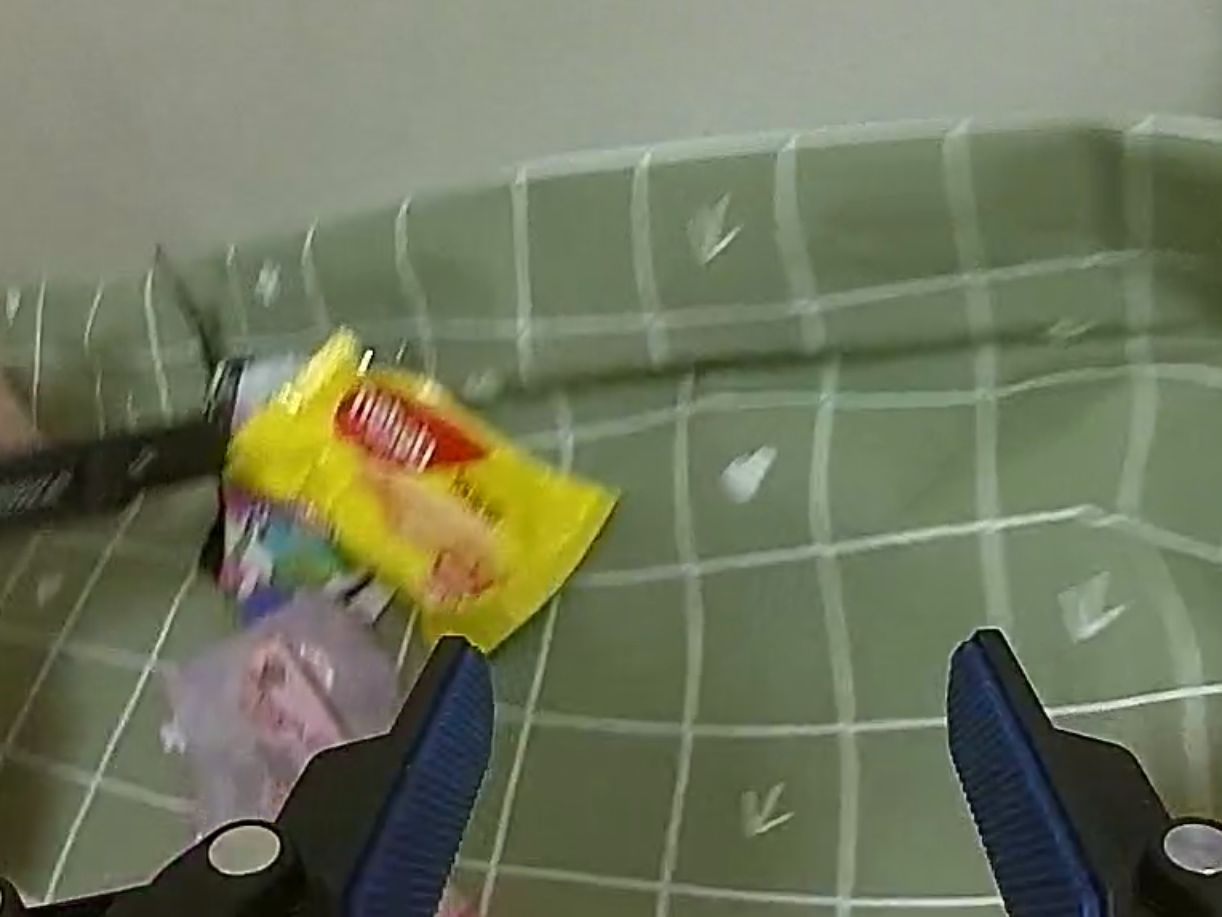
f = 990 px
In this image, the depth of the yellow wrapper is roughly 30.7 cm.
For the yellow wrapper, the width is 6.0 cm.
